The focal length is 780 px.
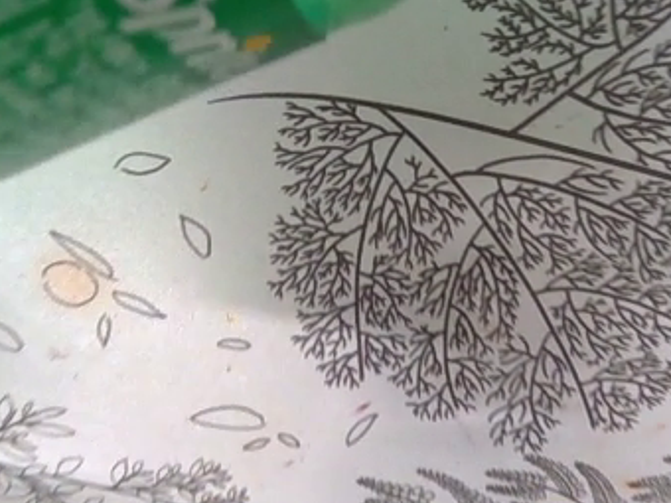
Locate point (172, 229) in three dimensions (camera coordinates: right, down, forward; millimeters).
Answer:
(-22, -3, 110)

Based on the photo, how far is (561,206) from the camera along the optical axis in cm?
10.9

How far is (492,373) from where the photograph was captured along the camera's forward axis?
4.80 inches

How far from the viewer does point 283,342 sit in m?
0.12

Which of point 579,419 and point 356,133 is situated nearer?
point 356,133

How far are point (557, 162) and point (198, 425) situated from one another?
0.07m

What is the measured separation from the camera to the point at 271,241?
11.1 centimetres

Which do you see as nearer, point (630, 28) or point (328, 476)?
point (630, 28)

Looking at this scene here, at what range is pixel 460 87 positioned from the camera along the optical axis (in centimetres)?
10.2

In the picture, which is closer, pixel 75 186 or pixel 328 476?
pixel 75 186

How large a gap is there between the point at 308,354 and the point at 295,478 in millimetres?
25

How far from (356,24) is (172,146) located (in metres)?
0.03

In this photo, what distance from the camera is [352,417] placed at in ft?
0.41

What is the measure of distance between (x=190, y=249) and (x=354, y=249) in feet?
0.07

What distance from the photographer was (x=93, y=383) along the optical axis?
122mm

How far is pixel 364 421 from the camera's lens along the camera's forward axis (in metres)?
0.13

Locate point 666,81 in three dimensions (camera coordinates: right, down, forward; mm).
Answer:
(45, -23, 101)

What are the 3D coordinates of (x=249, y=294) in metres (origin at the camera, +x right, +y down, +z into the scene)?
(-0.012, 0.006, 0.115)

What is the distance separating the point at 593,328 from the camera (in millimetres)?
118
